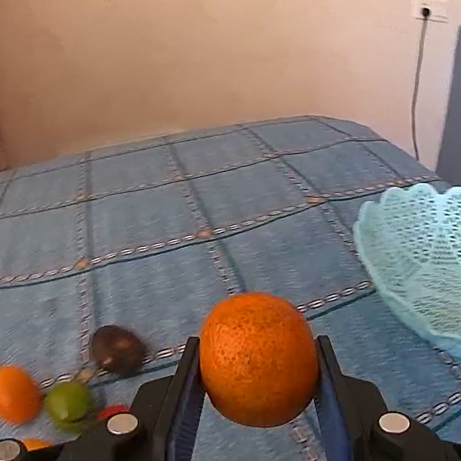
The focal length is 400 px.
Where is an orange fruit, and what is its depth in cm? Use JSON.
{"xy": [260, 369], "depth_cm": 9.5}
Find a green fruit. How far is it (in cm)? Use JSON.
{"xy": [69, 401], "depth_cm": 21.8}
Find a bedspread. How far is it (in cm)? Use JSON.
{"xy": [8, 267], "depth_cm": 34.6}
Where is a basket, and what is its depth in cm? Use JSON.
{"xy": [425, 247], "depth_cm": 35.2}
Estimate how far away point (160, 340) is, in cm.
29.3
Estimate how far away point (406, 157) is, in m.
0.539
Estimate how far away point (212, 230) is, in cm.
40.2
